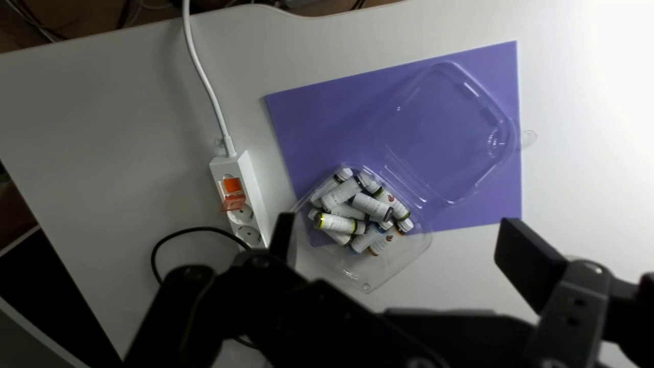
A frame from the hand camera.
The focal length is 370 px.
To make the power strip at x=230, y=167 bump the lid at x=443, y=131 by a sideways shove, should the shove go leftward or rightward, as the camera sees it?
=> Rightward.
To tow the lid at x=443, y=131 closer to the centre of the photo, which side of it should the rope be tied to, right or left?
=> Left.
